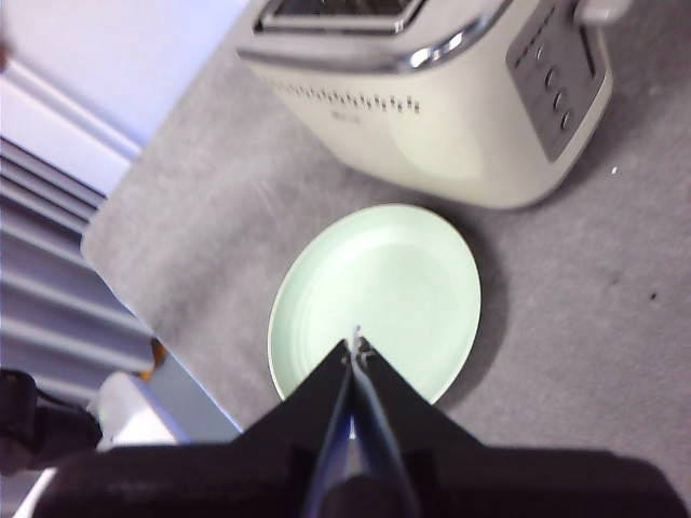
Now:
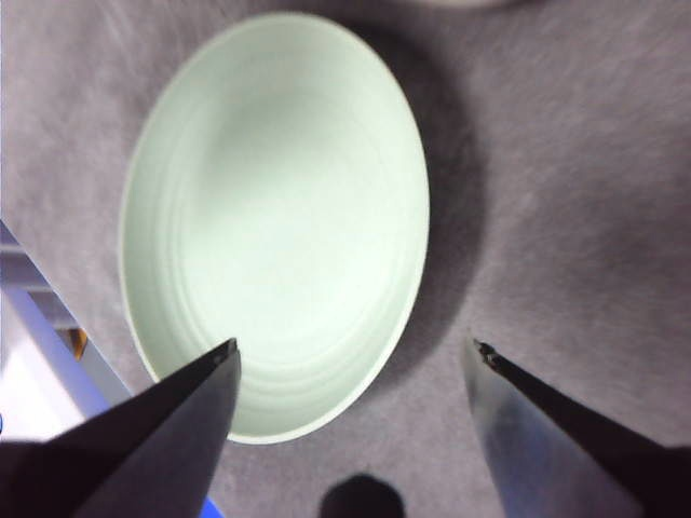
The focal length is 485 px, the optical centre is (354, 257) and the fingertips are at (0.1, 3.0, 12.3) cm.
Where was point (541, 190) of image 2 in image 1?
[537, 295]
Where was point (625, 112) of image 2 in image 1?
[578, 261]
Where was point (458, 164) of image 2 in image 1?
[492, 283]
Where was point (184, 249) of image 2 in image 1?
[309, 333]
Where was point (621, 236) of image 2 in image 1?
[577, 318]
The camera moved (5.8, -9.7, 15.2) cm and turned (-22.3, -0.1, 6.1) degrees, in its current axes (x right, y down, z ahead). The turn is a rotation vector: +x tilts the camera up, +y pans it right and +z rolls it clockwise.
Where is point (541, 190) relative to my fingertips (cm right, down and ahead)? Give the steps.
Same point in image 1: (537, 295)
Lens distortion: small
Without the rotation = (537, 295) rotated by (22.3, 0.1, -6.1) degrees = (541, 80)
Shift in y = 80 - 190 = -110 px
Pixels from centre = 80 - 257 = -177 px
Depth = (focal length · move down - pixels from centre · move ahead) / shift = (485 · (-9.7) - (-177) · 15.2) / (-110) = (-4704.5 - (-2690.4)) / (-110) = -2014.1 / (-110) = 18.3 cm
Right of the camera = (x - centre x) · depth / focal length = (541 - 354) · 18.3 / 485 = 7.1 cm
Down from the camera = (y - centre y) · depth / focal length = (190 - 257) · 18.3 / 485 = -2.5 cm
From the fingertips = (right, down, depth) - fingertips = (7.1, -2.5, 18.3) - (0.1, 3.0, 12.3) = (7.0, -5.5, 6.0) cm
Between the fingers? no
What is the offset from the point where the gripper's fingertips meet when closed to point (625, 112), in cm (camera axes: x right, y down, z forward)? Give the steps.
Same point in image 1: (578, 261)
Lens distortion: small
Without the rotation = (578, 261) rotated by (22.3, 0.1, -6.1) degrees = (587, 36)
Shift in y = 36 - 112 = -76 px
Pixels from centre = 36 - 257 = -221 px
Depth = (focal length · move down - pixels from centre · move ahead) / shift = (485 · (-9.7) - (-221) · 15.2) / (-76) = (-4704.5 - (-3359.2)) / (-76) = -1345.3 / (-76) = 17.7 cm
Right of the camera = (x - centre x) · depth / focal length = (625 - 354) · 17.7 / 485 = 9.9 cm
Down from the camera = (y - centre y) · depth / focal length = (112 - 257) · 17.7 / 485 = -5.3 cm
From the fingertips = (right, down, depth) - fingertips = (9.9, -5.3, 17.7) - (0.1, 3.0, 12.3) = (9.8, -8.3, 5.4) cm
Between the fingers? no
